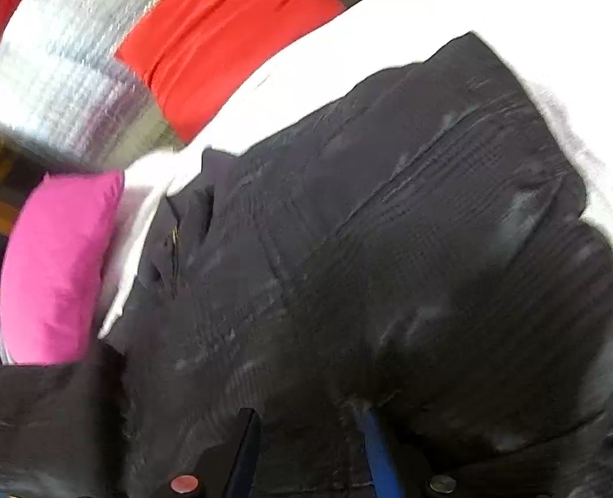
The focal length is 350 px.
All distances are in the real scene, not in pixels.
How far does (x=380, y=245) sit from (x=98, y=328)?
0.50 meters

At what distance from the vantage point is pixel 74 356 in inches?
16.08

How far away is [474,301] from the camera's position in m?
0.10

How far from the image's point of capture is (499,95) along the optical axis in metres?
0.12

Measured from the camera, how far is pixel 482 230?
10.8 centimetres

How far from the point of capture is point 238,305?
0.20 m

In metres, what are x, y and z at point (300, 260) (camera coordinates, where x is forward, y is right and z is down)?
(0.180, -0.003, 0.006)

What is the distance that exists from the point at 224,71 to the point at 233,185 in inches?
15.60

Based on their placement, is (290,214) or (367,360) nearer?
(367,360)

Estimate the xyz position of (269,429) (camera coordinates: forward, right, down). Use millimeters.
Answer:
(134, -16, 76)

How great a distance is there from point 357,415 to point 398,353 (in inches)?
1.12

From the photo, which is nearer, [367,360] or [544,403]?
[544,403]

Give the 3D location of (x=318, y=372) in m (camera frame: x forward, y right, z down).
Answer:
(0.137, 0.005, 0.051)

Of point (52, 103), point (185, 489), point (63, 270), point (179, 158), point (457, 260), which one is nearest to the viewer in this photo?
point (185, 489)

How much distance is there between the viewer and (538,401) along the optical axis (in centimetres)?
7.8

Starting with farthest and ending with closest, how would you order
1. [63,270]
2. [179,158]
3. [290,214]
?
[179,158], [63,270], [290,214]

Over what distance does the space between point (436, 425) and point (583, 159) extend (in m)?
0.14

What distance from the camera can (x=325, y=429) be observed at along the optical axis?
12.1 cm

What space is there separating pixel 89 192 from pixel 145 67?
1.352 ft

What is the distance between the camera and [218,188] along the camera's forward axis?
30.7cm

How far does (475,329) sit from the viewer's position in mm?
98

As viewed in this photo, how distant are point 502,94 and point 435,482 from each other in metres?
0.14

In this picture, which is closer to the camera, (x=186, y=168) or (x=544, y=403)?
(x=544, y=403)
